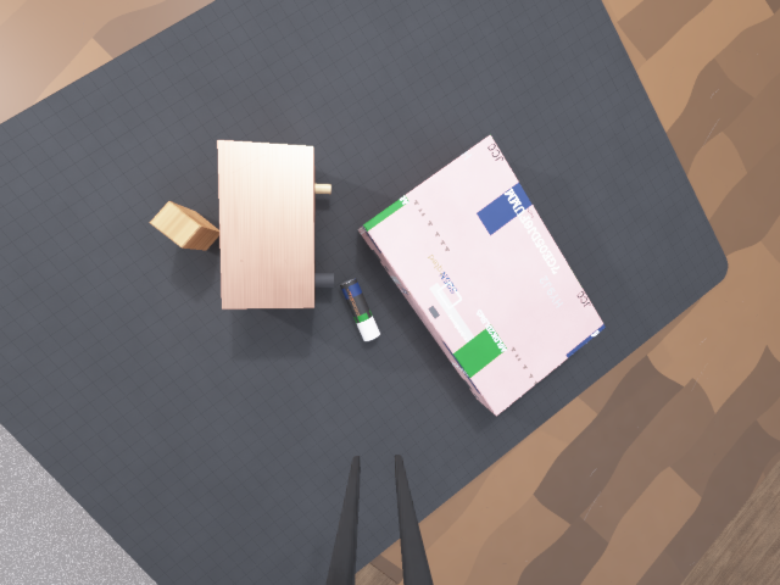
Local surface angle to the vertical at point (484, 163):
90 deg
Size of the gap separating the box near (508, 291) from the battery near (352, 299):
0.024 metres
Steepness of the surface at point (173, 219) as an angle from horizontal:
0 deg
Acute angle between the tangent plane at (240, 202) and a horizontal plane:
0 deg
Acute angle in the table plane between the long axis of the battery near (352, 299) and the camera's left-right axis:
67 deg
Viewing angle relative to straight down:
12 deg
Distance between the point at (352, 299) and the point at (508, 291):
0.122 metres
